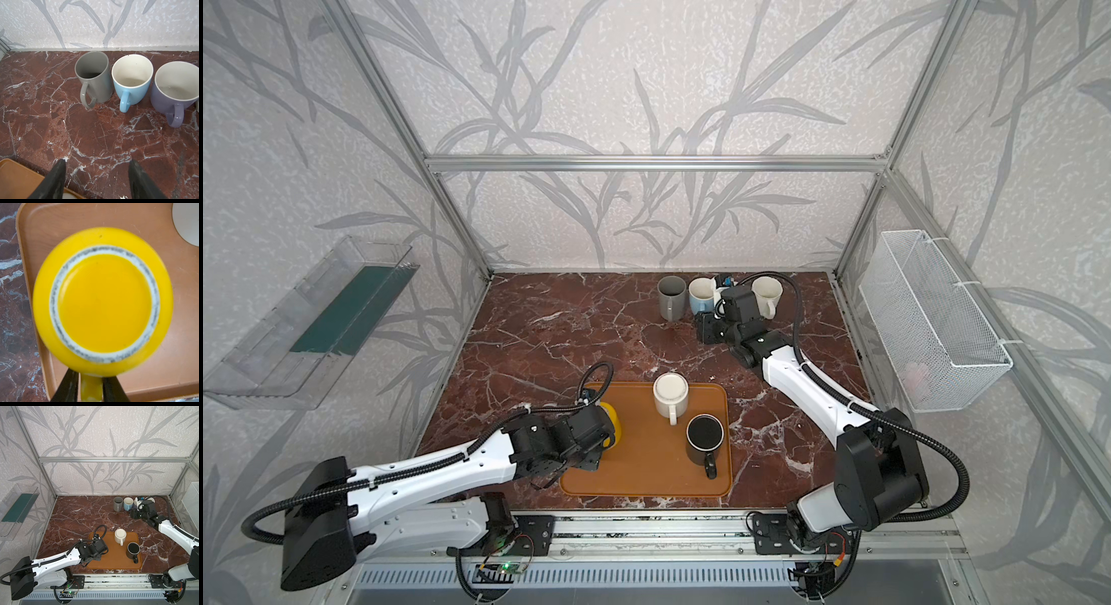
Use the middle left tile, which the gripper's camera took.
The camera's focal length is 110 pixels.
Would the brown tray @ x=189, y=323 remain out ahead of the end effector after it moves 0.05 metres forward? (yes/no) Yes
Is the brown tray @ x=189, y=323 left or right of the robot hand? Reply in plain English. The answer is right.
